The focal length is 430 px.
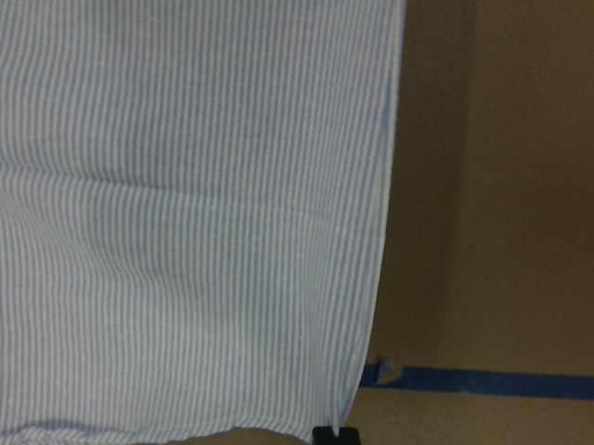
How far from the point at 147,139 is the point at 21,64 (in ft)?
0.171

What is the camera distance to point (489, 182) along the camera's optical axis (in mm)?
155

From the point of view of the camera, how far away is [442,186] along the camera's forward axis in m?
0.156

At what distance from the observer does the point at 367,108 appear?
151mm

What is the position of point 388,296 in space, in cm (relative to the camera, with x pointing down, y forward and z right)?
(2.9, 16.4, 3.4)

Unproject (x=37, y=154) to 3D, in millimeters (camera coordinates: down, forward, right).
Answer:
(-24, 156, -95)

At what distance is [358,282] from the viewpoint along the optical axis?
158 millimetres

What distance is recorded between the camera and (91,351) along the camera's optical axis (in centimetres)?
17.3

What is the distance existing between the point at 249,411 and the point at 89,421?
0.218ft

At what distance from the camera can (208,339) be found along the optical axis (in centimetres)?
17.1

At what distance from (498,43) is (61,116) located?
15.7 cm

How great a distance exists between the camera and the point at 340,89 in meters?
0.152

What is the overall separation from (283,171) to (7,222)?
0.351ft

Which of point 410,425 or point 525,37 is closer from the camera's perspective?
point 525,37

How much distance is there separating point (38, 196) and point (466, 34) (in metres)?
0.163

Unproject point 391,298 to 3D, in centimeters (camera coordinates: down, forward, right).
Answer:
(3.0, 16.4, 3.5)

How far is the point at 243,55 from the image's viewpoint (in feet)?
0.500

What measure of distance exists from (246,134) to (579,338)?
0.484ft

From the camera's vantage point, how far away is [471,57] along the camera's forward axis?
14.9 centimetres
